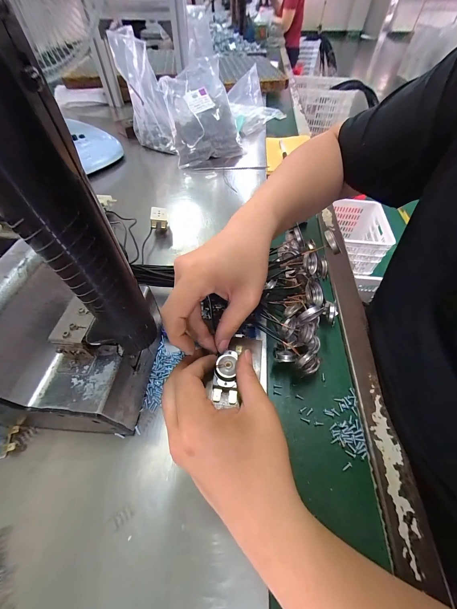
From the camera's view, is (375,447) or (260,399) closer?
(260,399)

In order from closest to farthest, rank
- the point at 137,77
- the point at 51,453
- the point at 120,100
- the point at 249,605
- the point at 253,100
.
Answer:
1. the point at 249,605
2. the point at 51,453
3. the point at 137,77
4. the point at 253,100
5. the point at 120,100

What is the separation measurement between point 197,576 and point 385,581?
0.13 meters

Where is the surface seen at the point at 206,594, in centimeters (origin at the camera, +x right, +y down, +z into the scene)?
(-1.5, 20.4, 16.7)

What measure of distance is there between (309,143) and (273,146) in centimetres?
43.0

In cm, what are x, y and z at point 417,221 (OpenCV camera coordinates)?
(21.4, -9.4, 26.9)

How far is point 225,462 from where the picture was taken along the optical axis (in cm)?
15.8

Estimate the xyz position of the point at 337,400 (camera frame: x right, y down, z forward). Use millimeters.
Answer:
(122, 108, 265)

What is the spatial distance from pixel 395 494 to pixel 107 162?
75.2 cm

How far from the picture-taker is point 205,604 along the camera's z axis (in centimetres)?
16.4

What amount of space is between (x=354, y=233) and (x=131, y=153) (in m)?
1.43

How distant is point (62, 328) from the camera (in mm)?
177

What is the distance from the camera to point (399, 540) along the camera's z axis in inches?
7.81

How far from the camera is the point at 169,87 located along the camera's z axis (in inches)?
23.13

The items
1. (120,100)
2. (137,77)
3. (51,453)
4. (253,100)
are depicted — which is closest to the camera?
(51,453)

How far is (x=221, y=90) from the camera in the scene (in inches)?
22.86

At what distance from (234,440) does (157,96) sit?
0.78m

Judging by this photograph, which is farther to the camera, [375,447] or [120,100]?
[120,100]

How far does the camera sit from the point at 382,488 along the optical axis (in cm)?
21.8

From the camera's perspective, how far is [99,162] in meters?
0.55

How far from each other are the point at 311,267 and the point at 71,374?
0.798 ft

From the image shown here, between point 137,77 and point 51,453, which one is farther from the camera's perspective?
point 137,77

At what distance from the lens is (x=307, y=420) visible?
254 mm
